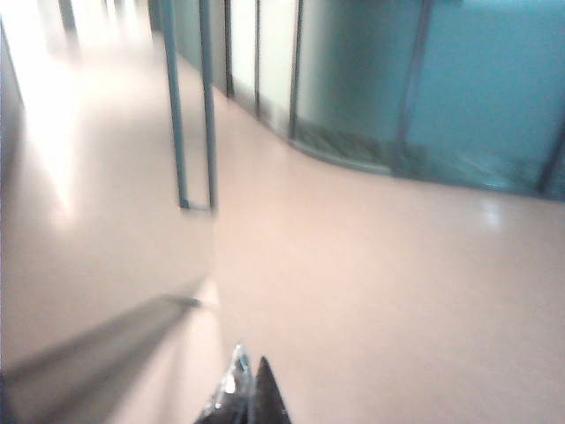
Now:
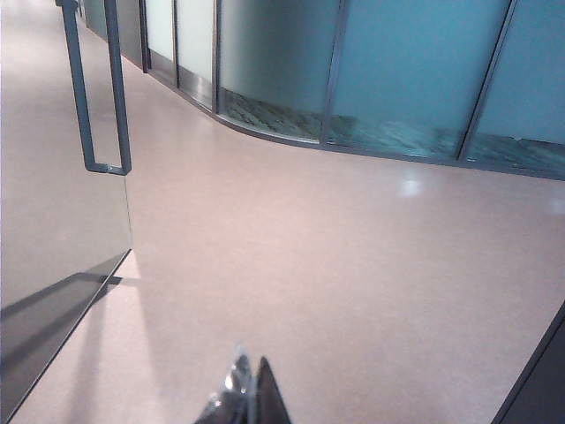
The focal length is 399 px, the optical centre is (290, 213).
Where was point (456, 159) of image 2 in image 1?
[539, 191]
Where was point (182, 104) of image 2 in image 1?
[260, 129]
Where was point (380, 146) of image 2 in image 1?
[454, 173]
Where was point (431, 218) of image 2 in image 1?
[506, 256]
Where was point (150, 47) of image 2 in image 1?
[233, 74]
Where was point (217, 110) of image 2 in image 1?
[292, 136]
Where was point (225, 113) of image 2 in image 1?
[299, 139]
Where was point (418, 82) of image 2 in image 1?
[497, 110]
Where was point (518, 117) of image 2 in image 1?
out of view
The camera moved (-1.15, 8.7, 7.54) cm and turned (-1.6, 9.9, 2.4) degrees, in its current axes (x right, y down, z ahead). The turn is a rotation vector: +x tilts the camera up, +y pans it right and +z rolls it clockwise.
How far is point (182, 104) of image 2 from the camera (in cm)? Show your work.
Match in image 1: (260, 129)
Lens distortion: small
With the camera's turn undone = (260, 129) rotated by (1.6, -9.9, -2.4) degrees = (185, 117)
Parallax in y = 117 - 104 = 13 px
Pixels from centre = 117 - 213 = -96 px
Depth = (focal length * move down - pixels from centre * move ahead) / parallax = (399 * 8.7 - (-96) * 7.54) / 13 = (3471.3 - (-723.84)) / 13 = 4195.14 / 13 = 322.7 cm
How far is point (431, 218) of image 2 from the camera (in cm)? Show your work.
Match in image 1: (506, 256)
Lens distortion: small
With the camera's turn undone = (506, 256) rotated by (1.6, -9.9, -2.4) degrees = (425, 235)
Parallax in y = 235 - 218 = 17 px
Pixels from centre = 235 - 213 = 22 px
Depth = (focal length * move down - pixels from centre * move ahead) / parallax = (399 * 8.7 - 22 * 7.54) / 17 = (3471.3 - 165.88) / 17 = 3305.42 / 17 = 194.4 cm
